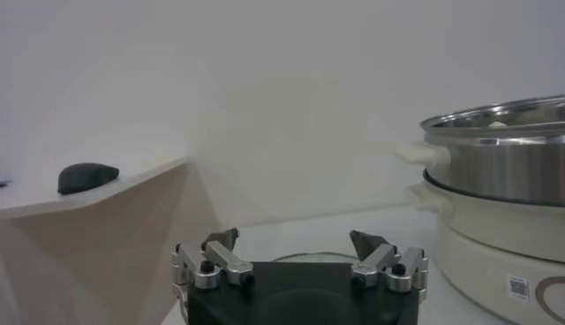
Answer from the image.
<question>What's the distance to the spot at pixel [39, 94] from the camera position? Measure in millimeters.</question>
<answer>about 753 millimeters</answer>
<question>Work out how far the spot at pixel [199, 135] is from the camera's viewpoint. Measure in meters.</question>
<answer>about 0.725 meters</answer>
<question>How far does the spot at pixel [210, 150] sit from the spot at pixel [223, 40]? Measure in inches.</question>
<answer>about 10.3 inches</answer>
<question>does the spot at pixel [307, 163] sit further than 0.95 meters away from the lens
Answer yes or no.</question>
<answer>no</answer>
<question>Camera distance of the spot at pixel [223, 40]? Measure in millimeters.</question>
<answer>about 664 millimeters</answer>
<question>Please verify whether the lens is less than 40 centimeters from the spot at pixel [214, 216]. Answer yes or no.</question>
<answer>no</answer>
